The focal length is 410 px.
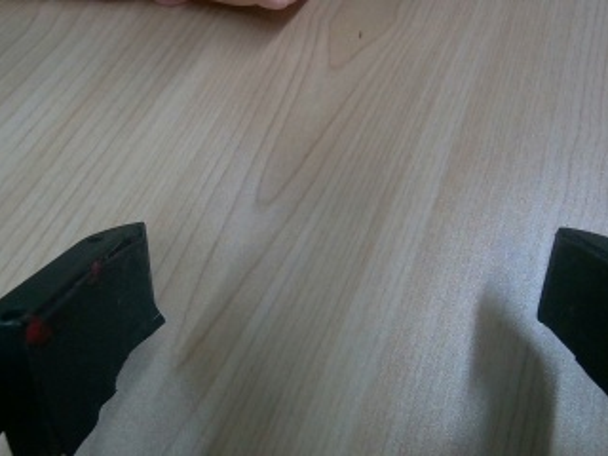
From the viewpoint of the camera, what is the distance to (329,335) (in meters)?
0.105

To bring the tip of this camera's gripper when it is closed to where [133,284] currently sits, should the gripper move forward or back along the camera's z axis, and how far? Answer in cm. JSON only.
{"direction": "back", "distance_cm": 2.9}

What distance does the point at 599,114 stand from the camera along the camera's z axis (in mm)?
128

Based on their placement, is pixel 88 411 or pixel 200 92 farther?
pixel 200 92

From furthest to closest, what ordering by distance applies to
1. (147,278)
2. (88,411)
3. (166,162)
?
(166,162) → (147,278) → (88,411)

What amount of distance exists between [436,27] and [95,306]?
0.476 feet

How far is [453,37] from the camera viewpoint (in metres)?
0.148

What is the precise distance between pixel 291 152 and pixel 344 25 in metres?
0.061

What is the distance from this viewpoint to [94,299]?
0.071 m

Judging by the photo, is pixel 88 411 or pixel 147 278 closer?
pixel 88 411

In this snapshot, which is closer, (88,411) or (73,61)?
(88,411)

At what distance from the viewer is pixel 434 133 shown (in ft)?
0.426

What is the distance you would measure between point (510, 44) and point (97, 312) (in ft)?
0.501

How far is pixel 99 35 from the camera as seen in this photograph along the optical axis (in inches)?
6.46

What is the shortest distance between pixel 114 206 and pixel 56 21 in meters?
0.100

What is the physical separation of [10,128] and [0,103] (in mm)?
14

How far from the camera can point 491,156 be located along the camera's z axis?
0.408 ft

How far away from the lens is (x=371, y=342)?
0.103 meters

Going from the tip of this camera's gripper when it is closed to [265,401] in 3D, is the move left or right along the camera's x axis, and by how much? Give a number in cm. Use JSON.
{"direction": "left", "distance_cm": 2.0}

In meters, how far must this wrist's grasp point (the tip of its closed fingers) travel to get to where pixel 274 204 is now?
0.026

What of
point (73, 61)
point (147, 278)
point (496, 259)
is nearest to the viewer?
point (147, 278)

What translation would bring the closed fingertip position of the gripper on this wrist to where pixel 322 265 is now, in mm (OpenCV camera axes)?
(-6, 3, 0)

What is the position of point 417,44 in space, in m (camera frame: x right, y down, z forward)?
(0.041, -0.066, 0.147)

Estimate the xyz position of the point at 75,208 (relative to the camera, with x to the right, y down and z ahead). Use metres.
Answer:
(-0.071, -0.006, 0.129)

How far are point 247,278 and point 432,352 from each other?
51 millimetres

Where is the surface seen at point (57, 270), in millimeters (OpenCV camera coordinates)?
(-42, 7, 70)

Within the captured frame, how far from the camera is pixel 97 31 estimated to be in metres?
0.165
